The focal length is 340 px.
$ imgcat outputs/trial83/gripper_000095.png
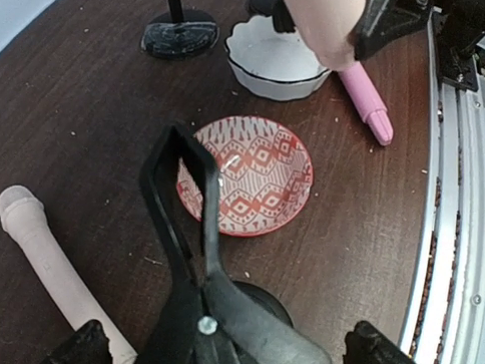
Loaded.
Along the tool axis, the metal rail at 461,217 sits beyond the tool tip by 19.4 cm.
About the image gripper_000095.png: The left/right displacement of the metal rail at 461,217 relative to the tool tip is 25.6 cm right.
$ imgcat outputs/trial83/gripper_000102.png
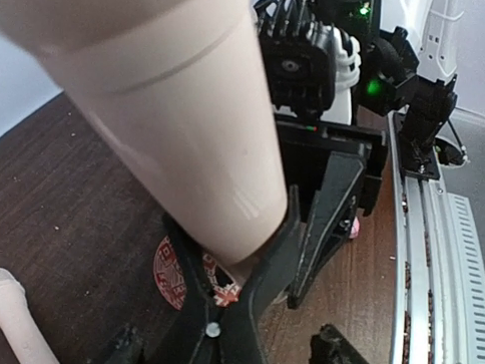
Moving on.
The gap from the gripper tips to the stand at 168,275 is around 22.2 cm.
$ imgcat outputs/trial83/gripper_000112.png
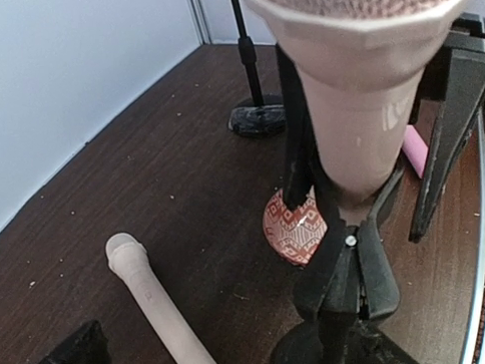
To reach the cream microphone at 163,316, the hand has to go left.
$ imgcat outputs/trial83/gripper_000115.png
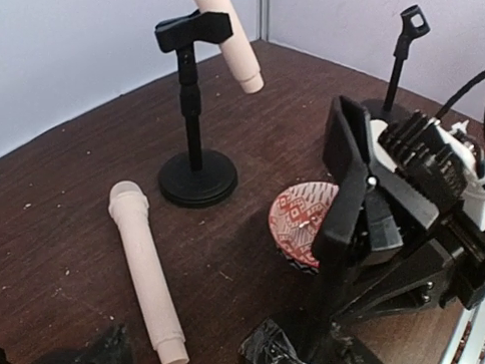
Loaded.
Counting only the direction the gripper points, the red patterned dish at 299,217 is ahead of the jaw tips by 26.6 cm.
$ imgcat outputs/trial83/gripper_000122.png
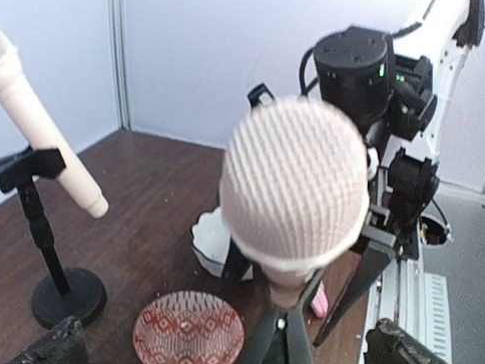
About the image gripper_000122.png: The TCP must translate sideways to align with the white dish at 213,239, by 2.1 cm left.
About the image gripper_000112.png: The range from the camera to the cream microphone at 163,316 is 32.0 cm.
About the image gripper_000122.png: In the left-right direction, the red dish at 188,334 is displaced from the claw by 4.6 cm left.
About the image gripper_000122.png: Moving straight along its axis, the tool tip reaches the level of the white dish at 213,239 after 36.0 cm.
